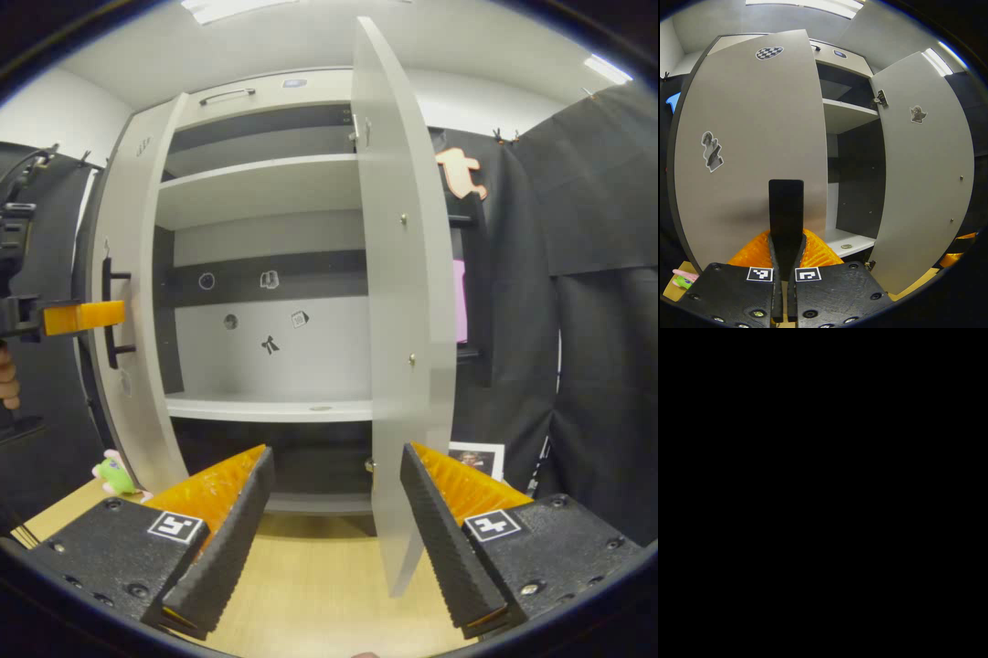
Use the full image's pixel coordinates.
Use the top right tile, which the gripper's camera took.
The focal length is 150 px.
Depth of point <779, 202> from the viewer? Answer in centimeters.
Estimated at 12.3 centimeters.
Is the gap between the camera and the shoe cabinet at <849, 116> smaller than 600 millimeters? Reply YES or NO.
YES
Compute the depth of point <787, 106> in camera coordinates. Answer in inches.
It's roughly 8.5 inches from the lens.
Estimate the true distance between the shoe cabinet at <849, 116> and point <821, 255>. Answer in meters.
My estimate is 0.359 meters.
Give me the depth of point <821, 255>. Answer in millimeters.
Approximately 88 millimeters.
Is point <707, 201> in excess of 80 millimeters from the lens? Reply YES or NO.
YES
